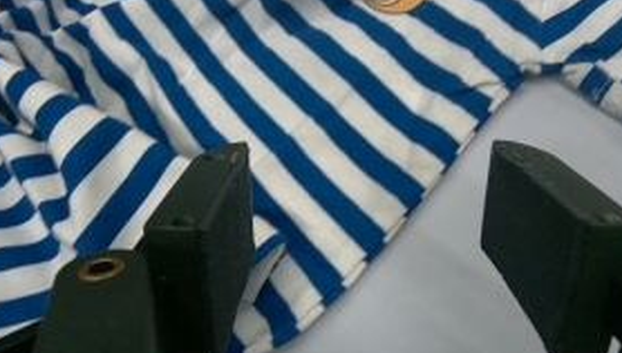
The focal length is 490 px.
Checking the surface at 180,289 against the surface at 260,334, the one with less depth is the surface at 180,289.
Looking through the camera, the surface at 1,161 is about 18.3 cm away.
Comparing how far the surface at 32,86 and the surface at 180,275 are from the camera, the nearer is the surface at 180,275.
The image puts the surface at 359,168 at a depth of 16.4 cm.
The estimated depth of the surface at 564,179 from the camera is 8.4 cm.
